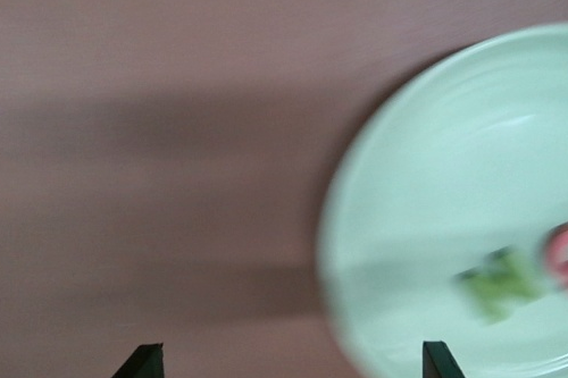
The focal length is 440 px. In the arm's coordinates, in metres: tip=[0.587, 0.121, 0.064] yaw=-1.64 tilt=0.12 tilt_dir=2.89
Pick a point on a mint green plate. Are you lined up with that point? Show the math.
Mint green plate: pixel (544, 126)
Going straight down, the gripper lands at: (302, 275)
Gap right in the image: about 0.116 m
Gap up in the image: about 0.076 m
Image right, in the arm's axes = (cos(yaw), sin(yaw)) = (cos(-1.64), sin(-1.64)) = (-0.069, -0.998)
Image up, in the arm's axes = (-sin(yaw), cos(yaw)) = (0.998, -0.069)
Move = gap right * image right + gap up * image up = 0.116 * (-0.069, -0.998) + 0.076 * (0.998, -0.069) = (0.068, -0.121) m
New position = tip + move = (0.587, 0.121) + (0.068, -0.121) = (0.655, 0.000) m
Length of the move = sqrt(0.068^2 + (-0.121)^2) = 0.139 m
Lined up (within 0.02 m)? 0.139 >= 0.02, so no
